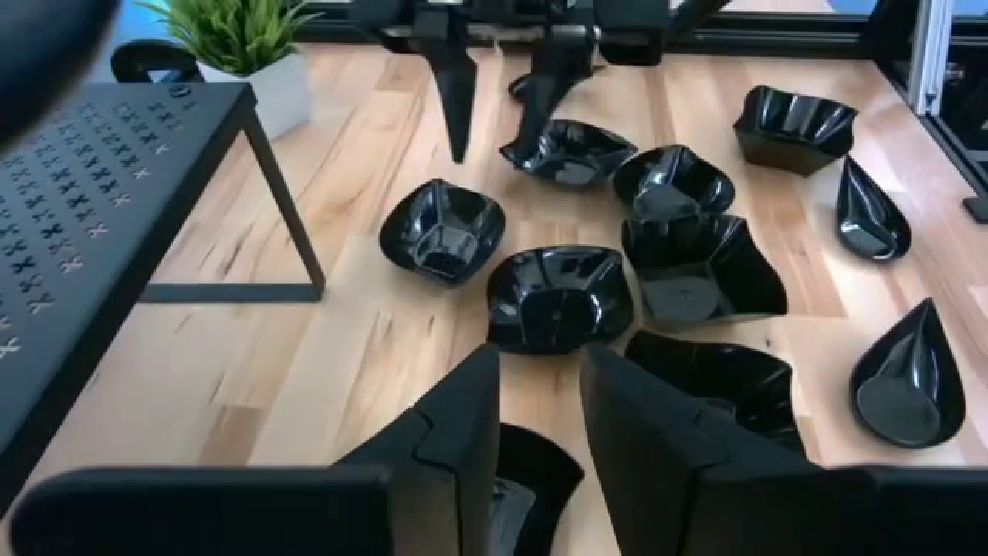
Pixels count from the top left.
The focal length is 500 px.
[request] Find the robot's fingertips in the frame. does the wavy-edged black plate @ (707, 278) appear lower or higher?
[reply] The wavy-edged black plate @ (707, 278) is higher in the frame.
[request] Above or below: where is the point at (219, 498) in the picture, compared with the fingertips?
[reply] In the picture, the point at (219, 498) is below the fingertips.
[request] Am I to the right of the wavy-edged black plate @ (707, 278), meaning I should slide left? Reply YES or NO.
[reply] NO.
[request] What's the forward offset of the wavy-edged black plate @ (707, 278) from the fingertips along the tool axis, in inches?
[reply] 9 in more.
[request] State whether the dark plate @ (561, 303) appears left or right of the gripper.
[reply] Right for the dark plate @ (561, 303).
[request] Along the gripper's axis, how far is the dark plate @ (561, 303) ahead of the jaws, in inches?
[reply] About 8 in.
